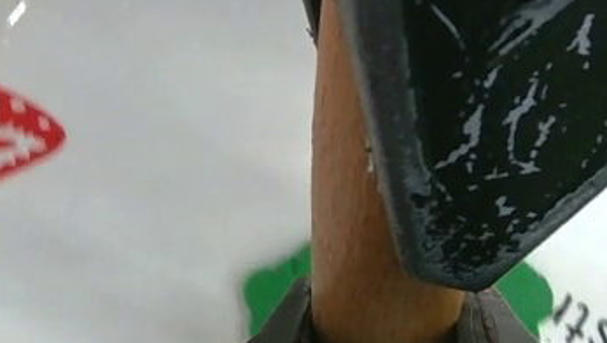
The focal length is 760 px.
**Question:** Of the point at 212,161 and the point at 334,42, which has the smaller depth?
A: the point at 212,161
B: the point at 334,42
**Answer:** B

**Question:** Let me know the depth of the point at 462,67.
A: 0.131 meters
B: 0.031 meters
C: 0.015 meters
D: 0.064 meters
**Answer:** D

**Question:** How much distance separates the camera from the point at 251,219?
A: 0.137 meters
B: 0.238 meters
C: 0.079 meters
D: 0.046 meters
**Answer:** B

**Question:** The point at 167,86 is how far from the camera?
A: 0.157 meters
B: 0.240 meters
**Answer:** B

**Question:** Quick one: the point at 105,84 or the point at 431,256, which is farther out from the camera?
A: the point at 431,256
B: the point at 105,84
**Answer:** B

